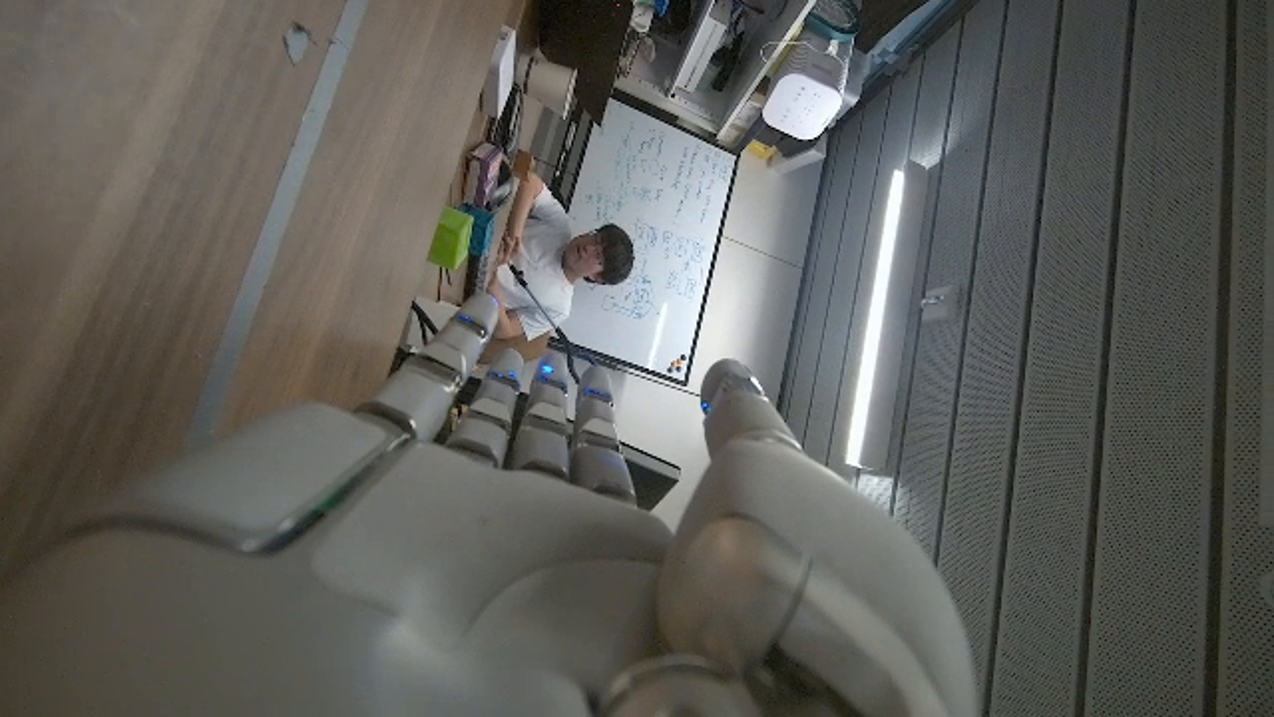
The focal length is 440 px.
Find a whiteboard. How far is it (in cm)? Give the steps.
Location: (657, 176)
Edges: (613, 359), (666, 124)
Span in the image = sqrt((666 - 613)^2 + (359 - 124)^2) = 241 px
Real span: about 117.2 cm
Distance = focal length * real span / span in the image = 440 * 117.2 / 241 = 214.0 cm
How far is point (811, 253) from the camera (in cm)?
269.0
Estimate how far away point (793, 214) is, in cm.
273.9
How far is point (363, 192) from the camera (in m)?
0.319
